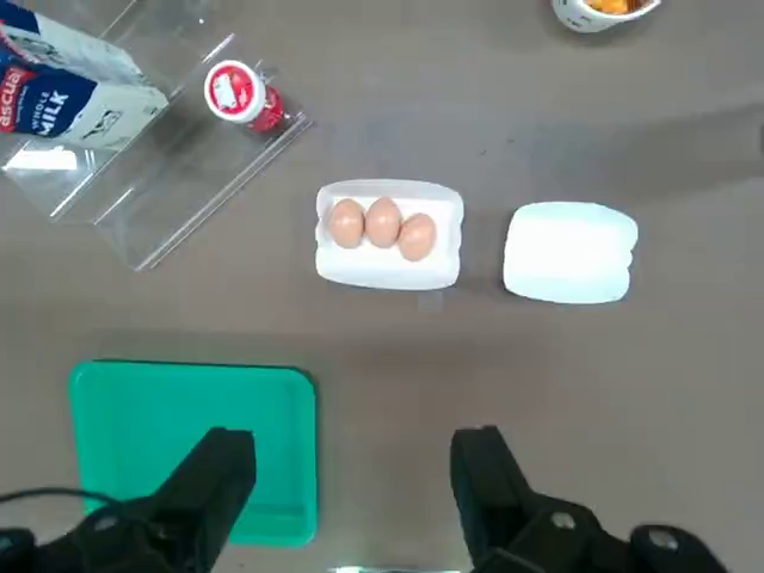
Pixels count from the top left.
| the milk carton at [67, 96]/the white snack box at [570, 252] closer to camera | the milk carton |
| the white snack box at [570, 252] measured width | 5.7 in |
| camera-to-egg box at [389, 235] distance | 21.3 in |
